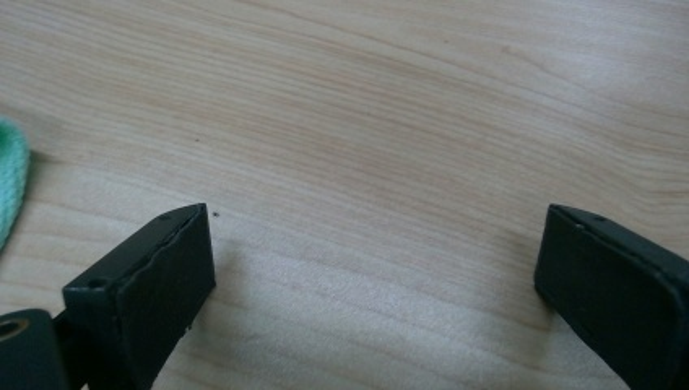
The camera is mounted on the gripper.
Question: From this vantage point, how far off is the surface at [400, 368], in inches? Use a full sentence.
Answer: The surface at [400, 368] lies at roughly 3.4 inches from the camera.

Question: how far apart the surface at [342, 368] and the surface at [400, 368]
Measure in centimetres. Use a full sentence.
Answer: The direct distance between the surface at [342, 368] and the surface at [400, 368] works out to 1.4 centimetres.

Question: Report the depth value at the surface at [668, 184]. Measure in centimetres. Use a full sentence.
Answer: The range from the camera to the surface at [668, 184] is 10.9 centimetres.

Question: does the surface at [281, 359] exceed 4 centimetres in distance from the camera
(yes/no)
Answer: yes

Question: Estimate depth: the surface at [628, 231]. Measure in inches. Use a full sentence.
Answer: The surface at [628, 231] lies at roughly 2.7 inches from the camera.

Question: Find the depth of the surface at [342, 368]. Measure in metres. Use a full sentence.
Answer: The camera sees the surface at [342, 368] at a depth of 0.086 metres.

